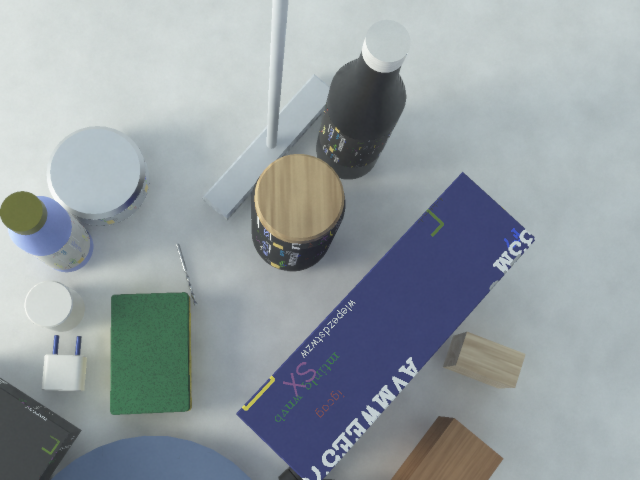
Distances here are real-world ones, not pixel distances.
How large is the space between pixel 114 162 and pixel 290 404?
352mm

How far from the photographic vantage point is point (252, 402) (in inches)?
16.09

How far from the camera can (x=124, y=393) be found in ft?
2.139

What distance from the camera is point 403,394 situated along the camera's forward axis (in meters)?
0.696

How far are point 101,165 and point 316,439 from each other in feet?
1.218

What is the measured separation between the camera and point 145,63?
737 millimetres

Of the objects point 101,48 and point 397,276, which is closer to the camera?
point 397,276

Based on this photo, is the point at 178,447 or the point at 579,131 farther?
the point at 579,131

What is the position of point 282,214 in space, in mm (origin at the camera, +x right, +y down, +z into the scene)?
(-28, -19, 579)

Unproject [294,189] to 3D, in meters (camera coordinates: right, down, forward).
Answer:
(-0.019, -0.038, 0.583)

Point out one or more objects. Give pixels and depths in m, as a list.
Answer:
- can (98, 175): 0.676 m
- bottle (365, 102): 0.569 m

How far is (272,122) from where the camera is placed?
64.8cm

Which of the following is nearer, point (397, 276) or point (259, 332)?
point (397, 276)

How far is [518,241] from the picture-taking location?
0.438m

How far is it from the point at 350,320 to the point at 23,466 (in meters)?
0.348

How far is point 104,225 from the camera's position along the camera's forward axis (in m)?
0.698

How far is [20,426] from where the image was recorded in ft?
2.047

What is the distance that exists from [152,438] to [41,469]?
89 mm
